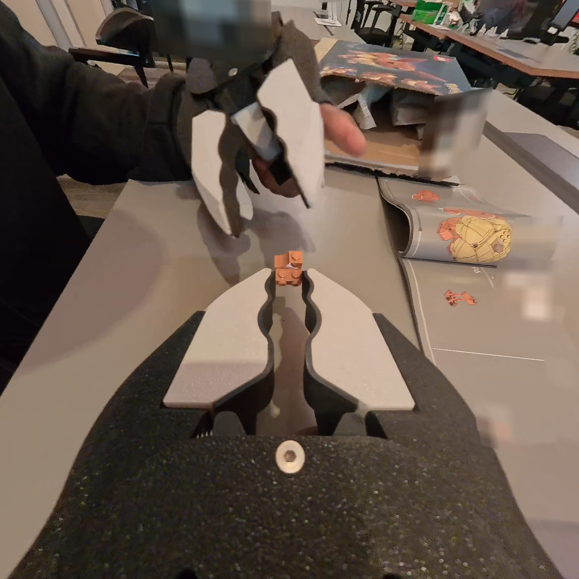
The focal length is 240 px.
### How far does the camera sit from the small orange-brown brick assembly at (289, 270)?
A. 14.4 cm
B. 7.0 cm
A

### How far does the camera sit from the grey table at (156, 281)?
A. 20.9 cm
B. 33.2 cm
A

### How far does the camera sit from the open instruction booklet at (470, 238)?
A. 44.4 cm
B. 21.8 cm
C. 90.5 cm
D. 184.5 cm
B

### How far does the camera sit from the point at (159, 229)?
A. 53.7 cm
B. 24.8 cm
B

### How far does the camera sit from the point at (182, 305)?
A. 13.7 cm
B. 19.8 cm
B

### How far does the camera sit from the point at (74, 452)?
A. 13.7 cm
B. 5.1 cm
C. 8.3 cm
A

